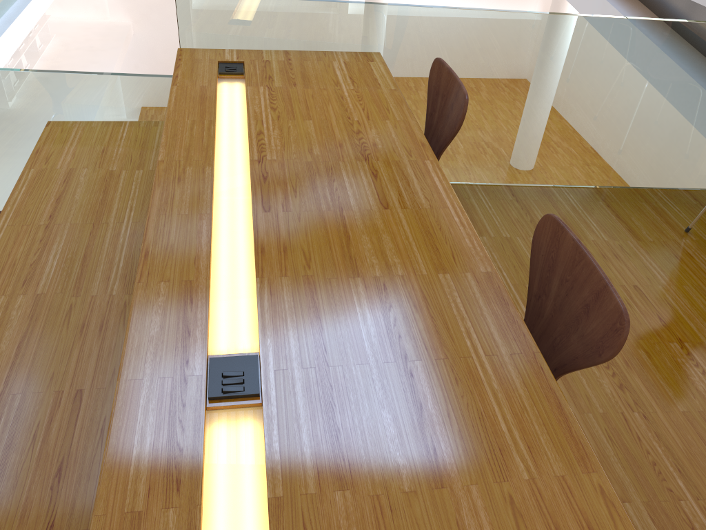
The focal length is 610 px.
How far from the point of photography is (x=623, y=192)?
2873mm

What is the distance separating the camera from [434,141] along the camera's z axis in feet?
6.90

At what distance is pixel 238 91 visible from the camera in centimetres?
203

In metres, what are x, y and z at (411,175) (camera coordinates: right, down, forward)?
(0.16, -0.24, 1.63)

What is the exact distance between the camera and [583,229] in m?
2.60

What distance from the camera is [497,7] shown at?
44.7 ft

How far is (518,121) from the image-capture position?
2641mm

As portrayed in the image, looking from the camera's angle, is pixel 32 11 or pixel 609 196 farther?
pixel 32 11

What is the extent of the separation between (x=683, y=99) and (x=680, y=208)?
1.60 ft

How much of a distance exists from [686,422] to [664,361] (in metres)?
0.25

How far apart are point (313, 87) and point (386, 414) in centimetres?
135

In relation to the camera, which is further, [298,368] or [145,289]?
[145,289]

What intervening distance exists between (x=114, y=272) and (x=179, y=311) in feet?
2.13

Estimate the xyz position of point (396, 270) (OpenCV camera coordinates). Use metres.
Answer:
(0.09, 0.01, 1.31)

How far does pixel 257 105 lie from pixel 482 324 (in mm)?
1089

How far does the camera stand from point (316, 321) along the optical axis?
1168 mm

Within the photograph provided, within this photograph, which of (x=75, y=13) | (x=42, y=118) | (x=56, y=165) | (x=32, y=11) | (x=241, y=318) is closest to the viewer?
(x=241, y=318)

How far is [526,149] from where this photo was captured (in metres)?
2.73

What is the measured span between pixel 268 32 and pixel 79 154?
0.83 m

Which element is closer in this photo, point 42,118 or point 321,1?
point 321,1

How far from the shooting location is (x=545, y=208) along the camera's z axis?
2.71 meters

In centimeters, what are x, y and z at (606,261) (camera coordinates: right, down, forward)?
(101, -1, 243)

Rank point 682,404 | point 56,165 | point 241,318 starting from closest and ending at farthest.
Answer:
point 241,318
point 682,404
point 56,165
